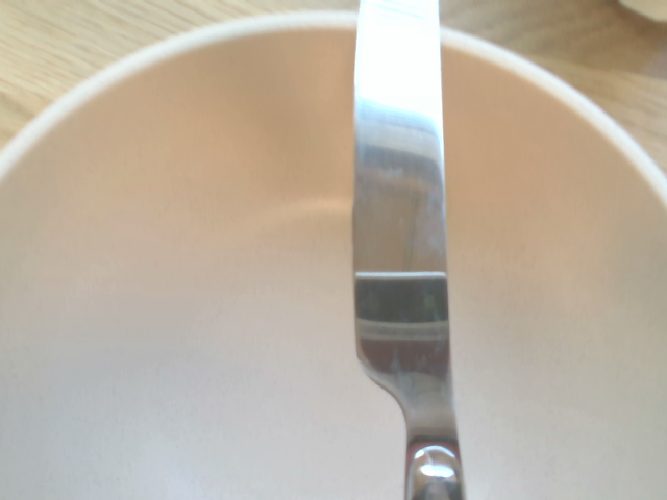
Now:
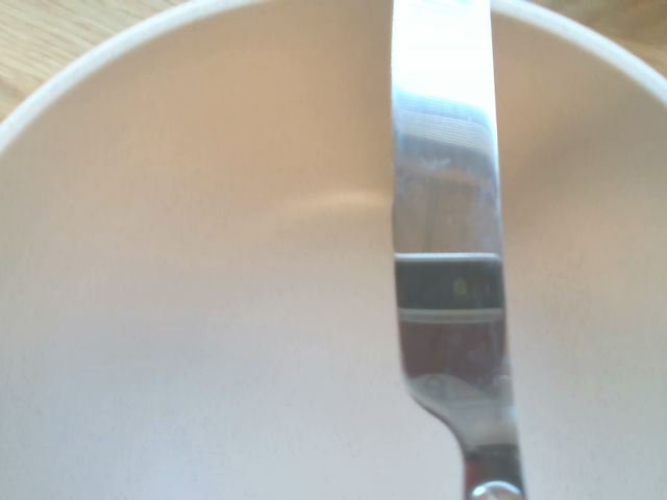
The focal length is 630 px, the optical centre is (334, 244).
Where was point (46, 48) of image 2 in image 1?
[48, 68]
